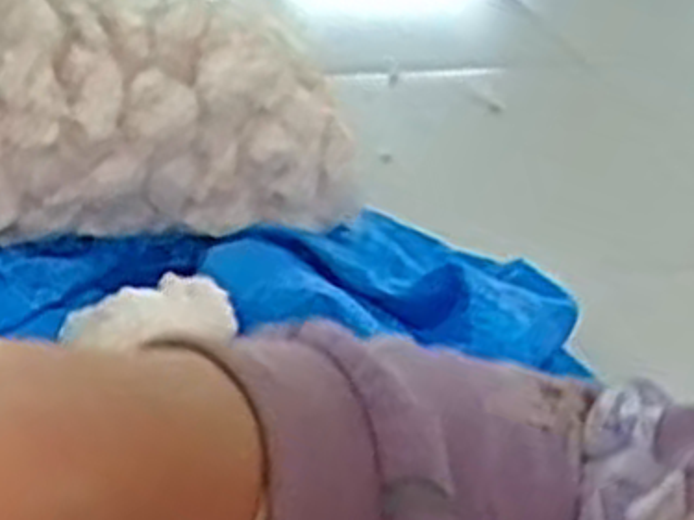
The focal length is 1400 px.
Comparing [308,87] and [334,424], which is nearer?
[334,424]

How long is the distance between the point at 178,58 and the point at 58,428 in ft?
4.491

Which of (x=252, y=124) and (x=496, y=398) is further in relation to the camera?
(x=252, y=124)

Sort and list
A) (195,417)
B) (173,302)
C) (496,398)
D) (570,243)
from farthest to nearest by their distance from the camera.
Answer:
(570,243)
(173,302)
(496,398)
(195,417)

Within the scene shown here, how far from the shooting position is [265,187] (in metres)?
1.669

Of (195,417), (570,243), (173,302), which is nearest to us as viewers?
(195,417)

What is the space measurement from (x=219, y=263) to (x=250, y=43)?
27.3 centimetres

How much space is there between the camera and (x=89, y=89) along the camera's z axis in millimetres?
1525

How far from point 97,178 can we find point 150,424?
4.313ft

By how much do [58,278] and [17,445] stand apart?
1.346 metres

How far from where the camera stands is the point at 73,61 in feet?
5.021

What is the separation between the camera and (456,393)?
14.09 inches

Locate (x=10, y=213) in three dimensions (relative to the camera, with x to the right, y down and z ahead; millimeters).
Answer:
(-372, -52, 1525)

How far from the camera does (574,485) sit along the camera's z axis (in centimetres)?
36.6

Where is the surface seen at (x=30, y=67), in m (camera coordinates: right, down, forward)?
(-0.339, -0.208, 1.483)

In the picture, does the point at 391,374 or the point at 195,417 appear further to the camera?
the point at 391,374

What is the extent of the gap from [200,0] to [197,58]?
2.67 inches

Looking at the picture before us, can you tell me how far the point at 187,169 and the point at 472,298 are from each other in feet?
1.213

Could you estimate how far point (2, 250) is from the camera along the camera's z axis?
153.8 centimetres

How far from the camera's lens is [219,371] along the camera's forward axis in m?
0.301

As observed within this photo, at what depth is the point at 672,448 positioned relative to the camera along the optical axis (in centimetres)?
36.4

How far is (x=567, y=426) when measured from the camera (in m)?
0.377

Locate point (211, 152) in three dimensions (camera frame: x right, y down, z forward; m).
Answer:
(-0.155, -0.123, 1.608)
